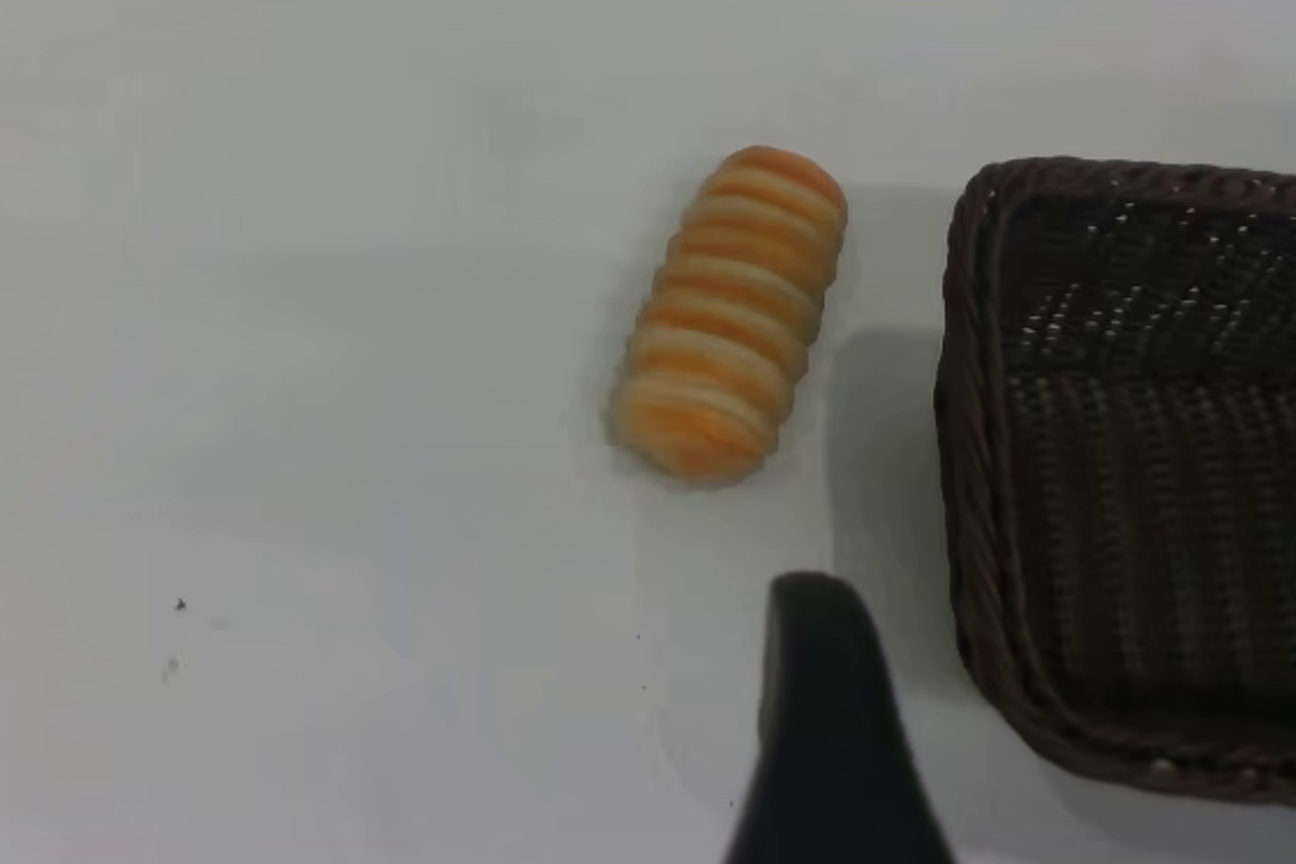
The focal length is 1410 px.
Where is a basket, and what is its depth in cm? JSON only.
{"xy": [1135, 474], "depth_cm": 52.8}
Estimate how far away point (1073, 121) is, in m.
0.638
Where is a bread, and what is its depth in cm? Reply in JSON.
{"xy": [726, 317], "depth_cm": 51.1}
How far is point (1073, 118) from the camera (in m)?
0.639
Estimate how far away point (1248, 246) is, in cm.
49.7
